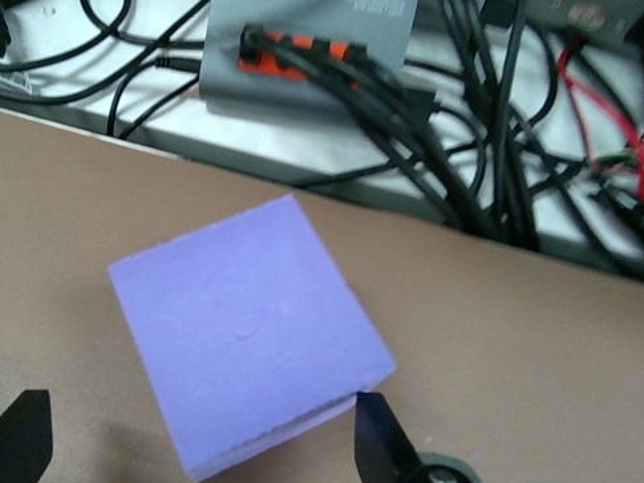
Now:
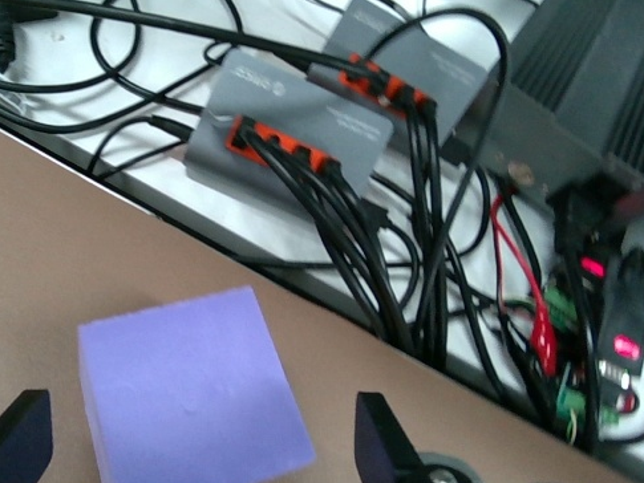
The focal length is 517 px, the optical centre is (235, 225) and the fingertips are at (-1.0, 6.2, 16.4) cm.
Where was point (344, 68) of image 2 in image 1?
out of view
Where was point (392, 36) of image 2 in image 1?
out of view
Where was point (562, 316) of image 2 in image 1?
out of view
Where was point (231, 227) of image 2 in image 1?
[267, 154]
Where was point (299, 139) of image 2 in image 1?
[314, 34]
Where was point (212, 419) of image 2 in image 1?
[268, 341]
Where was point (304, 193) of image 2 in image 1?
[331, 81]
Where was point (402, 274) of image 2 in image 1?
[468, 158]
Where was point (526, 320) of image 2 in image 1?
[628, 176]
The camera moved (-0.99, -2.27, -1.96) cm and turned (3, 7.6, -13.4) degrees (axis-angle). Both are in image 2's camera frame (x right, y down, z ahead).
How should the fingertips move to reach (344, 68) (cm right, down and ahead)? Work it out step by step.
Same point in image 1: out of view, so can't triangulate
Depth ≈ 24.4 cm
Right of the camera = (x - centre x) × depth / focal length = (344 - 235) × 24.4 / 517 = 5.1 cm
Down from the camera = (y - centre y) × depth / focal length = (68 - 225) × 24.4 / 517 = -7.4 cm
From the fingertips = (right, down, depth) - fingertips = (5.1, -7.4, 24.4) - (-1.0, 6.2, 16.4) = (6.1, -13.6, 8.0) cm
Between the fingers? no
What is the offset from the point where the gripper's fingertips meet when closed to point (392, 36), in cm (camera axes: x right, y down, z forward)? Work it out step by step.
Same point in image 1: out of view, so can't triangulate
Depth ≈ 23.5 cm
Right of the camera = (x - centre x) × depth / focal length = (392 - 235) × 23.5 / 517 = 7.1 cm
Down from the camera = (y - centre y) × depth / focal length = (36 - 225) × 23.5 / 517 = -8.6 cm
From the fingertips = (right, down, depth) - fingertips = (7.1, -8.6, 23.5) - (-1.0, 6.2, 16.4) = (8.1, -14.8, 7.1) cm
Between the fingers? no
